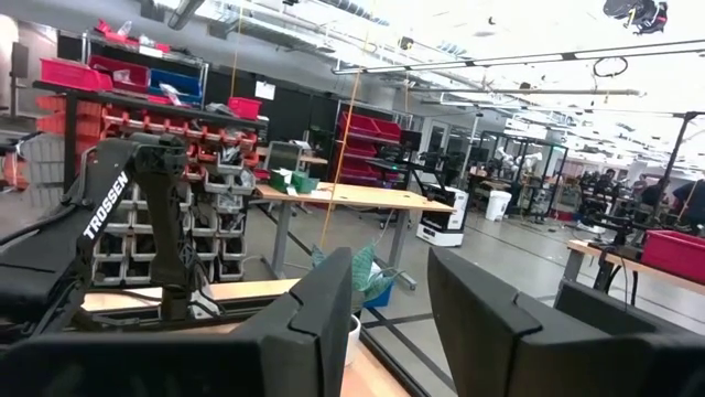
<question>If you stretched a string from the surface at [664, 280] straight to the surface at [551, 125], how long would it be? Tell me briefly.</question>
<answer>Best guess: 4.45 meters.</answer>
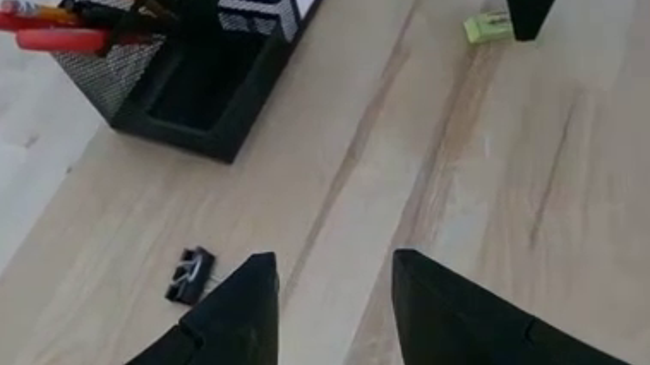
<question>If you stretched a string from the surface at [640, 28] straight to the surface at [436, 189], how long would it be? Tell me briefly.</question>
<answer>Best guess: 0.17 meters.</answer>
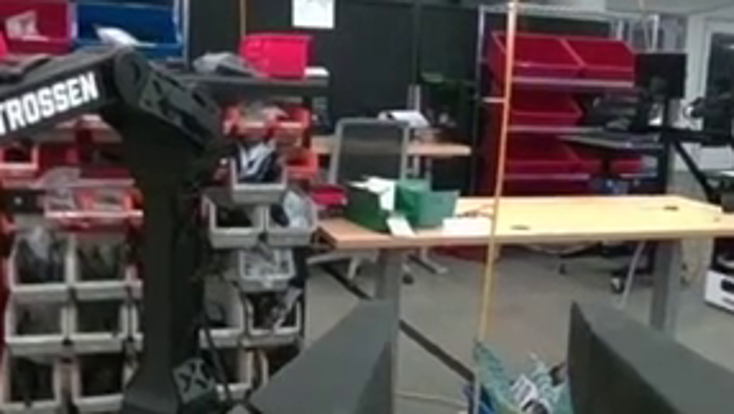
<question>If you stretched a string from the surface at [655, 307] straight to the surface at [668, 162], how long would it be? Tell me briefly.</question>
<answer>Best guess: 1.68 meters.</answer>
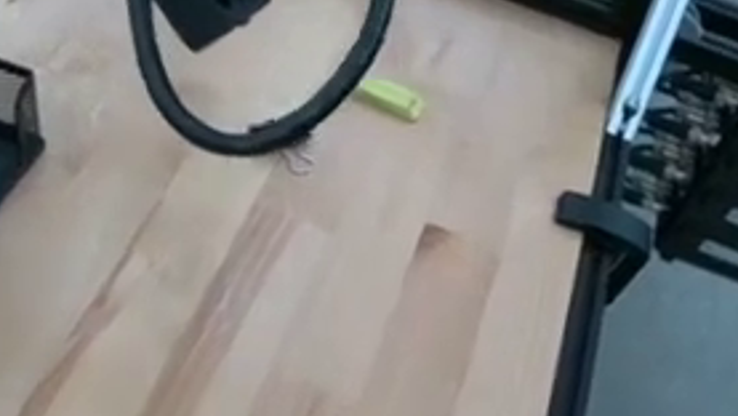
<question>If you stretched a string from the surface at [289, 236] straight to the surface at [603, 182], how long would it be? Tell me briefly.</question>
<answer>Best guess: 0.22 meters.</answer>
